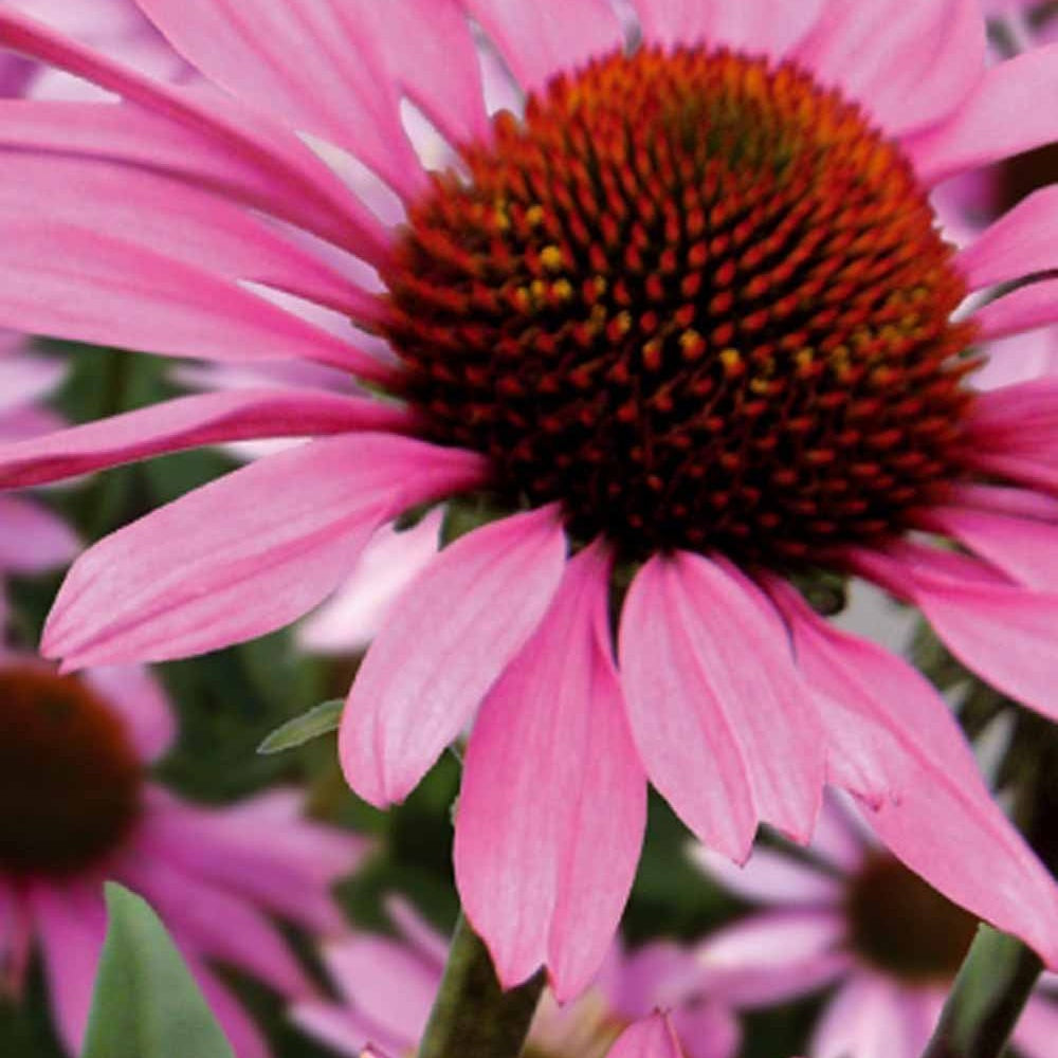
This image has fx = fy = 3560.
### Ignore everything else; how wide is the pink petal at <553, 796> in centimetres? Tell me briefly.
Close to 1.1 centimetres.

